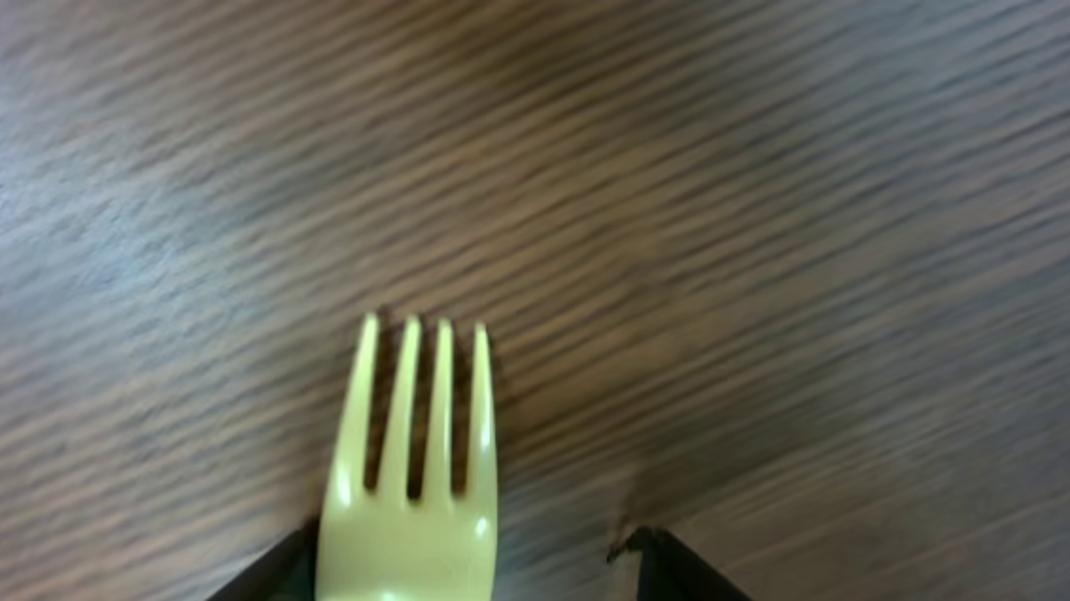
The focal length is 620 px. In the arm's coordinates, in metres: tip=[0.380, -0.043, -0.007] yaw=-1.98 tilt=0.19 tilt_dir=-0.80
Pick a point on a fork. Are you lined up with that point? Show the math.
Fork: pixel (407, 549)
Going straight down, the gripper lands at: (481, 559)
Offset right in the image ≈ -0.011 m
Offset up in the image ≈ 0.003 m
Image right, in the arm's axes = (cos(yaw), sin(yaw)) = (cos(-1.98), sin(-1.98)) = (-0.398, -0.917)
Image up, in the arm's axes = (-sin(yaw), cos(yaw)) = (0.917, -0.398)
Move = offset right × image right + offset up × image up = -0.011 × (-0.398, -0.917) + 0.003 × (0.917, -0.398) = (0.007, 0.009) m
Goal = tip + move = (0.380, -0.043) + (0.007, 0.009) = (0.387, -0.034) m
Distance to move = √(0.007² + 0.009²) = 0.011 m
Lined up (within 0.02 m)? 0.011 < 0.02, so yes
